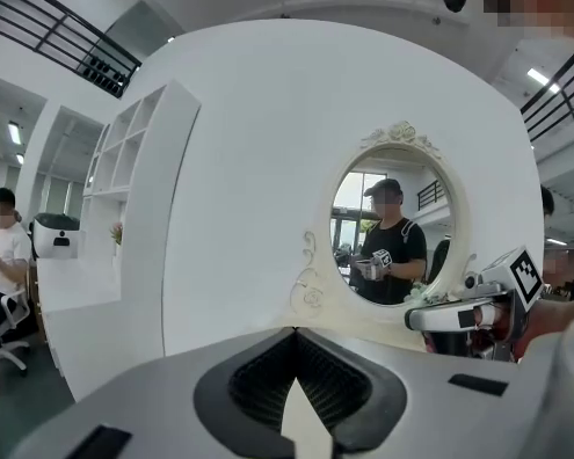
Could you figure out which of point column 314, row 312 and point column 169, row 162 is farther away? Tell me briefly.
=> It's point column 169, row 162.
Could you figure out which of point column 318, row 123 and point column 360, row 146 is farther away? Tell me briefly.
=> It's point column 318, row 123.
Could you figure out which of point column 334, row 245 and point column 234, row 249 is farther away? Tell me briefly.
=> It's point column 234, row 249.
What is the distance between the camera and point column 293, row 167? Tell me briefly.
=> Point column 293, row 167 sits about 69 centimeters away.
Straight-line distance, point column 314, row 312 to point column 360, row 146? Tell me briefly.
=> They're about 62 centimeters apart.
